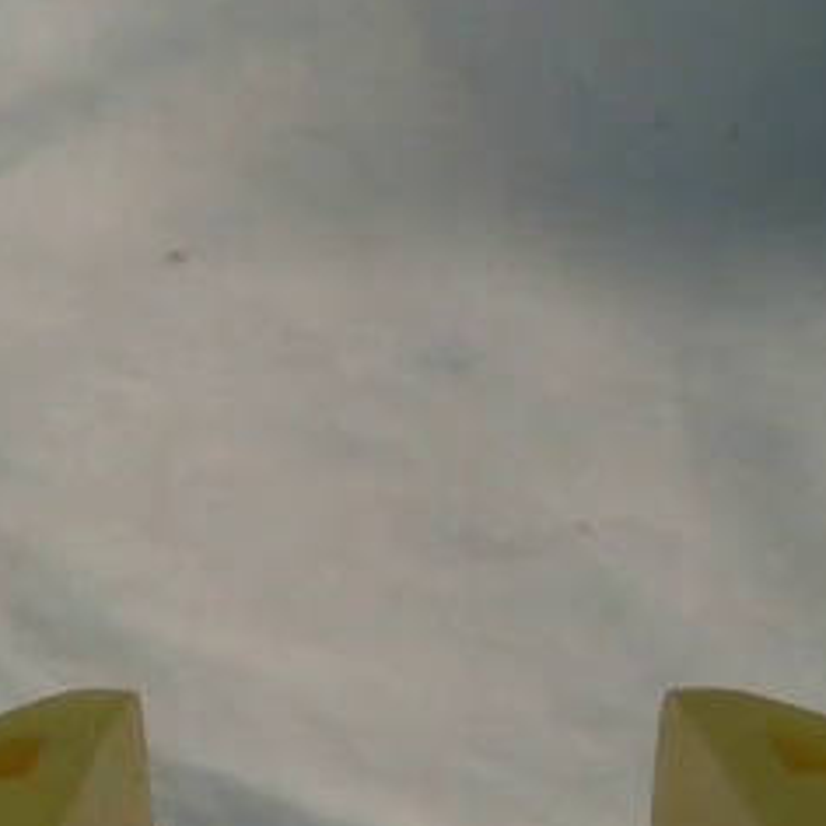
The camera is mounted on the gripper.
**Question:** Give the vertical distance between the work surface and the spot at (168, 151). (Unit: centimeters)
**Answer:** 0.0 cm

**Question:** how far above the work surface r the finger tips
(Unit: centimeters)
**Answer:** 5.5 cm

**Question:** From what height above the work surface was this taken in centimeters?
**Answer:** 13.9 cm

